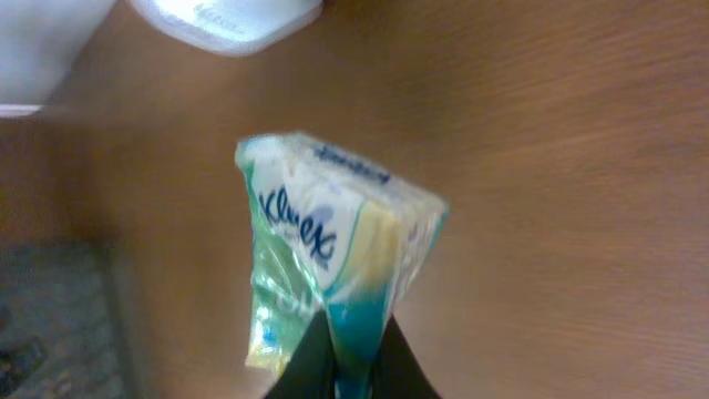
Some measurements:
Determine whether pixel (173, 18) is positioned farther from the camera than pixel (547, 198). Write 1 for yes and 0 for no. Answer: 1
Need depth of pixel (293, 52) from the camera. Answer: 22.3 cm
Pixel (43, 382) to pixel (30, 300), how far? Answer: 9.7 cm
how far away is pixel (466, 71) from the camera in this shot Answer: 15.9 cm
